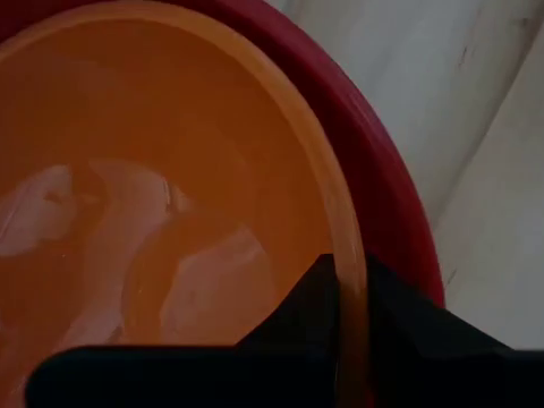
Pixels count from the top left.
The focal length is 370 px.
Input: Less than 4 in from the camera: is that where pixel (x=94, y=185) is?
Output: Nope
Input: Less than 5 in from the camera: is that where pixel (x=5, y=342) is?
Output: Nope
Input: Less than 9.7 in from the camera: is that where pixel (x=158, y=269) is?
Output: Yep
